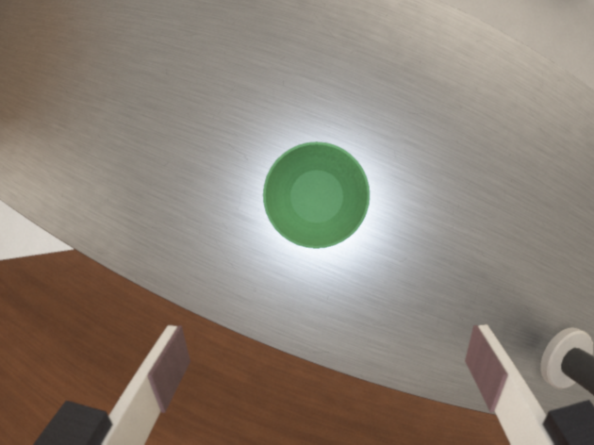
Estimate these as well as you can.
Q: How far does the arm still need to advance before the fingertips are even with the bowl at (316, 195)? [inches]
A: Roughly 11.3 in.
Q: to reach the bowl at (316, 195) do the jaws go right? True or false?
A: false
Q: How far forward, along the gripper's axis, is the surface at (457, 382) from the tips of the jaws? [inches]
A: That'd be 8.9 in.
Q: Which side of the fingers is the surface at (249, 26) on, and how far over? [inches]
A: Close to 3.9 in to the left.
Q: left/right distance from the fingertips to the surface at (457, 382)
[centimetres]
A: Something like 17.2 cm to the right.
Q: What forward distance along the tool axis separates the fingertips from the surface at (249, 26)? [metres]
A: Approximately 0.350 m.
